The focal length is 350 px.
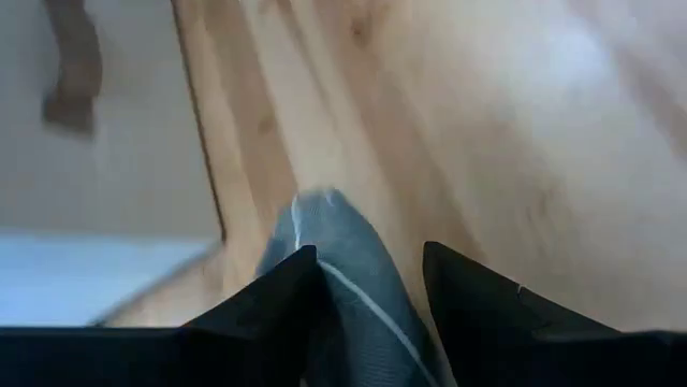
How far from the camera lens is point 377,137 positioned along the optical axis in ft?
0.65

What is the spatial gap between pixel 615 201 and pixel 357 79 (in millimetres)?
146

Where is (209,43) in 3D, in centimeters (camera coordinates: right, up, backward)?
(-12.7, 14.3, -32.1)

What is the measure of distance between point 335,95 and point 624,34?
0.476ft

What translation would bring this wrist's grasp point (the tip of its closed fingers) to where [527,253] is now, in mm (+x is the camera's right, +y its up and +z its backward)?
(67, -5, -37)

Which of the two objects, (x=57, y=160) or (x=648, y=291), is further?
(x=57, y=160)

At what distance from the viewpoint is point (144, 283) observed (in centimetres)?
29.2

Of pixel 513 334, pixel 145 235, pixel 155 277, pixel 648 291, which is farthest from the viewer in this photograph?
pixel 155 277

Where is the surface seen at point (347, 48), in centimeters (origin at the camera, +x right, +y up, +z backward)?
(0.1, 9.4, -22.1)

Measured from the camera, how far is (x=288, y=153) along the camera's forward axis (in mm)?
243

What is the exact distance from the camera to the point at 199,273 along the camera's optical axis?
29.2 cm

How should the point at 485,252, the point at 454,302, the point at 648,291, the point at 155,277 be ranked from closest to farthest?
the point at 454,302 → the point at 648,291 → the point at 485,252 → the point at 155,277

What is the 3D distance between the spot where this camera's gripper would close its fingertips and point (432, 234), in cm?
7.2

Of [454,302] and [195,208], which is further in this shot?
[195,208]

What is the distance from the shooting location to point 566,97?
14.5cm

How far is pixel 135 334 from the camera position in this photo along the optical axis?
0.03m

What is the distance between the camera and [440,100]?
179 mm

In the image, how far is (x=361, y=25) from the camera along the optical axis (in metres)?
0.22

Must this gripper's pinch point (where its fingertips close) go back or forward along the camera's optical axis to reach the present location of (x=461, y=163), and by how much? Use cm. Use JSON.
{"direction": "forward", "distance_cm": 5.9}

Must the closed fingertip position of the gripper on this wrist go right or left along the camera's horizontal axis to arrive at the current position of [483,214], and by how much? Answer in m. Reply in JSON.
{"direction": "right", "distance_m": 0.053}

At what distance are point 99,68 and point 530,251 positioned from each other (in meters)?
0.29

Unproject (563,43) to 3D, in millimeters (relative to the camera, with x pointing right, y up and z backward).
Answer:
(93, 66, -148)

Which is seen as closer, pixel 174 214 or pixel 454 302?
pixel 454 302

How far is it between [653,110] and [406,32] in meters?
0.12

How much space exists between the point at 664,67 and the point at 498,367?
0.440ft

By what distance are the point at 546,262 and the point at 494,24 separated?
0.11 meters

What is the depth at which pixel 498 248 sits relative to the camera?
154 mm
